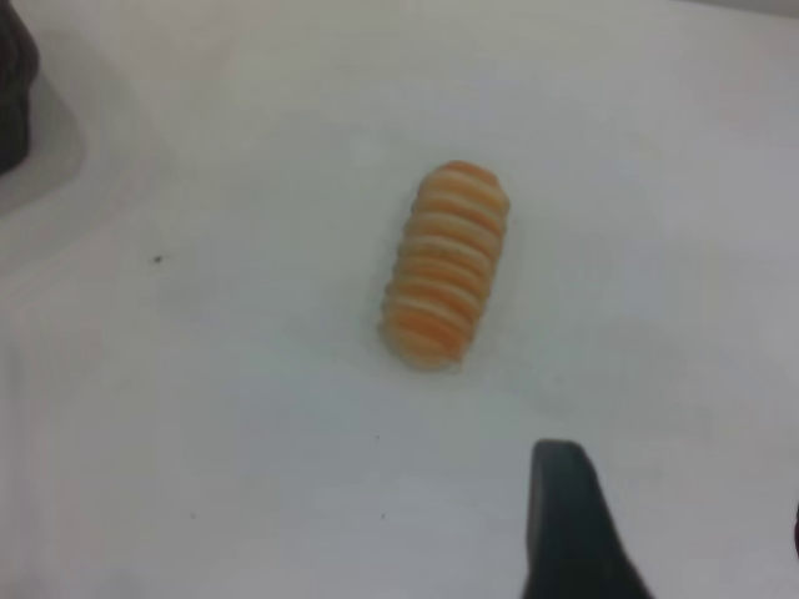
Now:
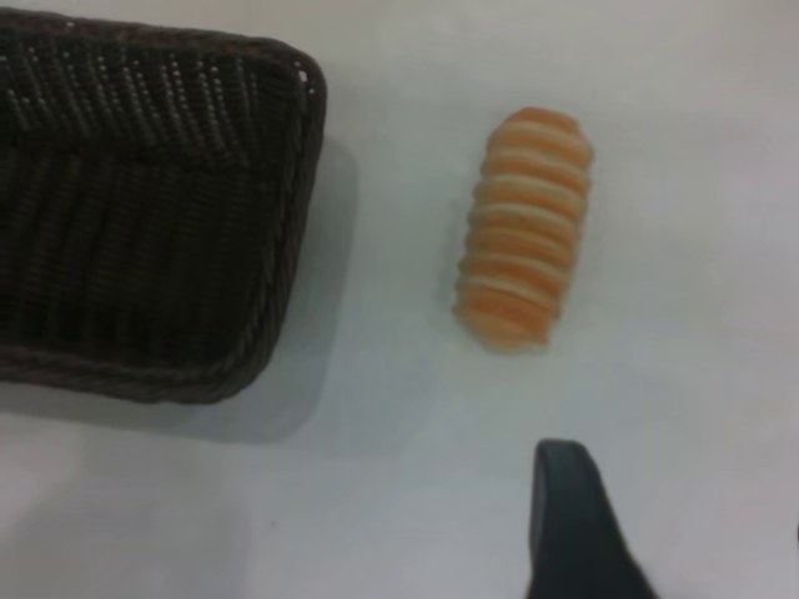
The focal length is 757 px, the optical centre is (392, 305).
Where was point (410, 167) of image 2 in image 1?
[348, 203]
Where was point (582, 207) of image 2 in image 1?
[498, 248]
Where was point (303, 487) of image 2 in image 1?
[226, 482]
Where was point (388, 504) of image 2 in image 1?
[306, 501]
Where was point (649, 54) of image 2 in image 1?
[562, 129]
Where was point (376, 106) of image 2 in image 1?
[322, 148]
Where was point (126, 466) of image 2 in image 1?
[53, 454]
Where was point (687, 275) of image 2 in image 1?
[584, 315]
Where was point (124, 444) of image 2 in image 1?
[53, 433]
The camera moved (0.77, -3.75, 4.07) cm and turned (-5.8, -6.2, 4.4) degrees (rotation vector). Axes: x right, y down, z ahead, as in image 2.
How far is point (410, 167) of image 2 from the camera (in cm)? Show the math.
In image 1: (348, 203)
Lens distortion: small
Corrected for the turn = (348, 203) rotated by (5.8, 6.2, -4.4) degrees = (419, 124)
Shift in y = 124 − 167 = -43 px
Pixels from centre = 124 − 305 = -181 px
Depth = (focal length × move down − pixels from centre × move ahead) ÷ shift = (757 × (-3.75) − (-181) × 4.07) ÷ (-43) = (-2838.75 − (-736.67)) ÷ (-43) = -2102.08 ÷ (-43) = 48.9 cm
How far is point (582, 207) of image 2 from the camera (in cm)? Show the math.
In image 1: (498, 248)
Lens distortion: small
Corrected for the turn = (498, 248) rotated by (5.8, 6.2, -4.4) degrees = (577, 156)
Shift in y = 156 − 207 = -51 px
Pixels from centre = 156 − 305 = -149 px
Depth = (focal length × move down − pixels from centre × move ahead) ÷ shift = (757 × (-3.75) − (-149) × 4.07) ÷ (-51) = (-2838.75 − (-606.43)) ÷ (-51) = -2232.32 ÷ (-51) = 43.8 cm
